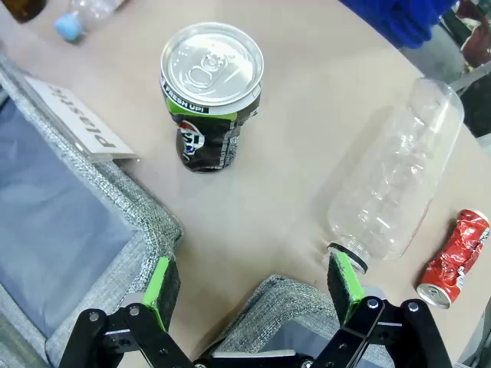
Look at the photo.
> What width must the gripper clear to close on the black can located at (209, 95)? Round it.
2 inches.
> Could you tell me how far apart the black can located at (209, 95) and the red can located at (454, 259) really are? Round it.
13 inches.
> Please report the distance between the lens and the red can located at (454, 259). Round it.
10 inches.
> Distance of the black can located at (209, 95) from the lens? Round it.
5 inches.
